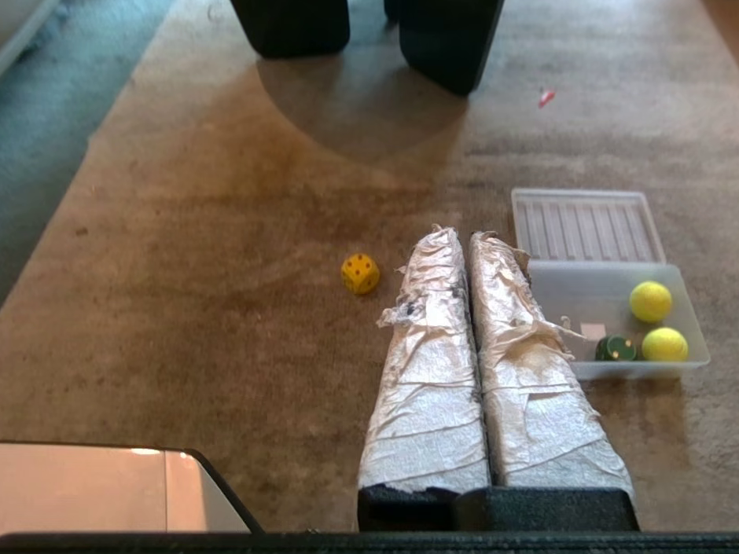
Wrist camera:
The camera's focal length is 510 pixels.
Are the camera and the yellow die at pixel (x=360, y=273) separated by more than 200 centimetres? Reply YES or NO.
NO.

Roughly how much farther back than point (x=712, y=450) is point (x=245, y=71)? Tell me briefly.
I'd say 57 centimetres.

I need to know: is the dark green die at pixel (x=615, y=349) nearer the camera than point (x=225, y=172) is? Reply YES or NO.
YES.

Compared with point (x=500, y=163), is point (x=241, y=96) closer to the camera? Reply YES or NO.
NO.

what is distance of point (x=102, y=431) to the camera
Tell me briefly.
78 centimetres or so.

Estimate the distance between the camera and point (x=5, y=373). Tell me briefly.
85 centimetres.

Could you work out the distance between the yellow die at pixel (x=360, y=273) and point (x=5, y=373)? Tell me briefly.
It's about 57 centimetres.

Checking: how far is the dark green die at pixel (x=615, y=349) from point (x=245, y=71)? Tell me briefly.
roughly 105 centimetres

